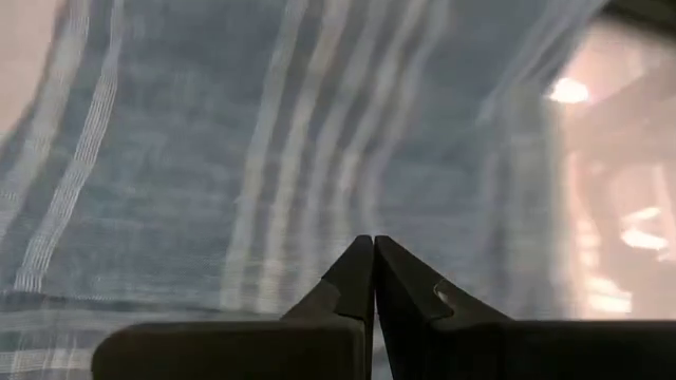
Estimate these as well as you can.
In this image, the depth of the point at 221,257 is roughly 18.6 cm.
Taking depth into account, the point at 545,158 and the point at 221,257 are 23.8 cm apart.
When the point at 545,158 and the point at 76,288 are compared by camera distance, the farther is the point at 545,158.
